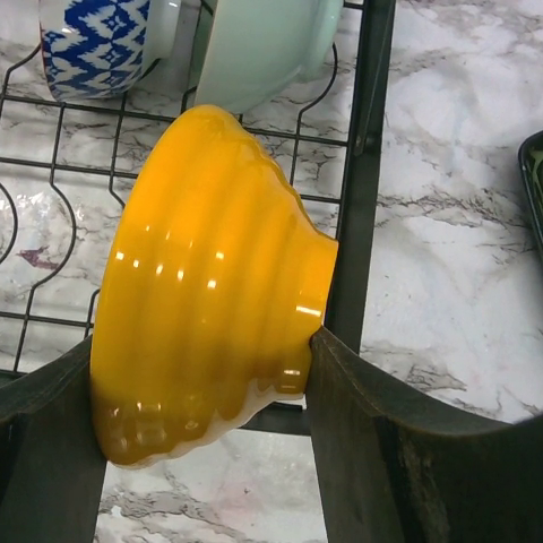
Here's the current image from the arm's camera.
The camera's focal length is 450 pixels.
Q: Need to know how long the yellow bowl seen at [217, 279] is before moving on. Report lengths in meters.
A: 0.088
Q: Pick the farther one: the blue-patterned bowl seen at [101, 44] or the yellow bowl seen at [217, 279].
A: blue-patterned bowl
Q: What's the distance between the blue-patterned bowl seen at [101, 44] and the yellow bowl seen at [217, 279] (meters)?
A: 0.149
